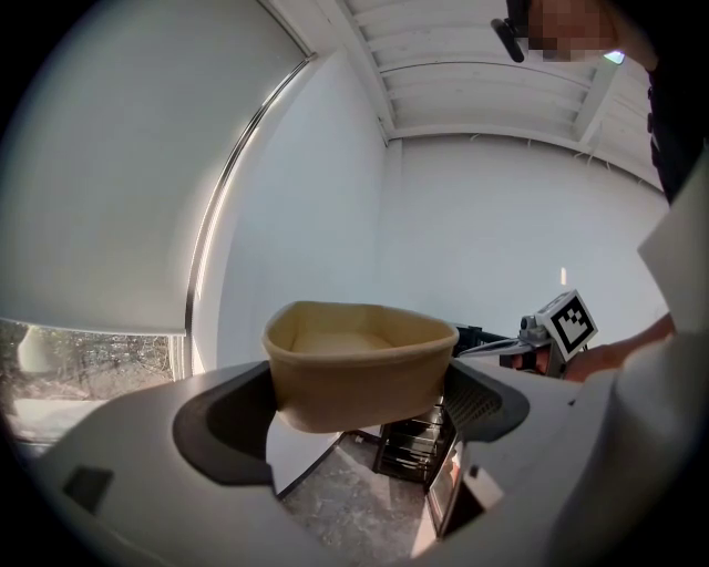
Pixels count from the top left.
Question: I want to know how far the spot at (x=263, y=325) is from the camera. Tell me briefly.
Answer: Close to 45.6 cm.

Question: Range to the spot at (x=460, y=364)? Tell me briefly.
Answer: Its depth is about 6.6 cm.

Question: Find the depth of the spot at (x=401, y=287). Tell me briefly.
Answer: 121.5 cm, roughly.

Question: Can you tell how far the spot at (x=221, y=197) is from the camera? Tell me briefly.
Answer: Roughly 42.6 cm from the viewpoint.

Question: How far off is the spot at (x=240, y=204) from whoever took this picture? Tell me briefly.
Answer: That's 36.2 cm.

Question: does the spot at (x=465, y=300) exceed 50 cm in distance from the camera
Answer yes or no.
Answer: yes

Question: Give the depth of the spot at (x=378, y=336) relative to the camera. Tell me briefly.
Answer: Roughly 14.6 cm from the viewpoint.

